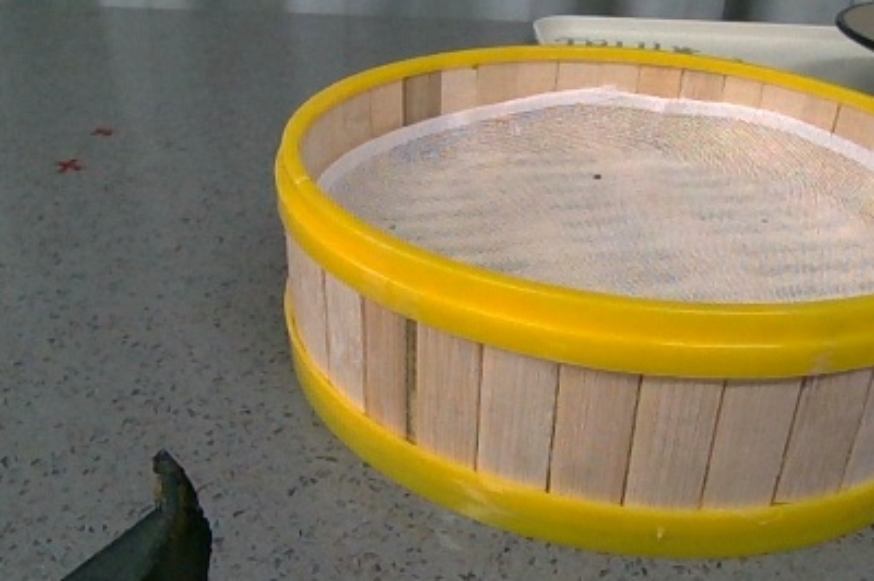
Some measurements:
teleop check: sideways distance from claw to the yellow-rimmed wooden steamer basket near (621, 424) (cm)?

The sideways correction needed to align the end effector with the yellow-rimmed wooden steamer basket near (621, 424) is 2.0cm right.

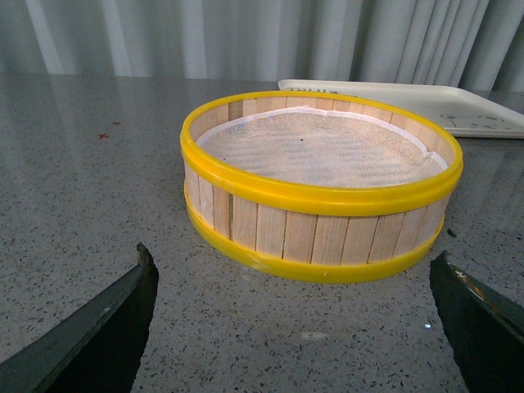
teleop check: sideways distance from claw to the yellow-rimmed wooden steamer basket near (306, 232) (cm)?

The sideways correction needed to align the end effector with the yellow-rimmed wooden steamer basket near (306, 232) is 1.7cm right.

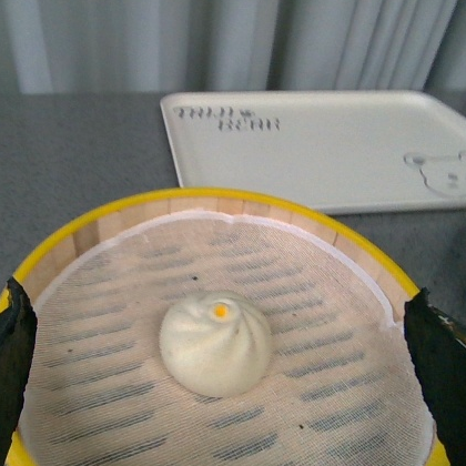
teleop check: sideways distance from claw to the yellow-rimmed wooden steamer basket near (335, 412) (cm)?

The sideways correction needed to align the end effector with the yellow-rimmed wooden steamer basket near (335, 412) is 6.9cm right.

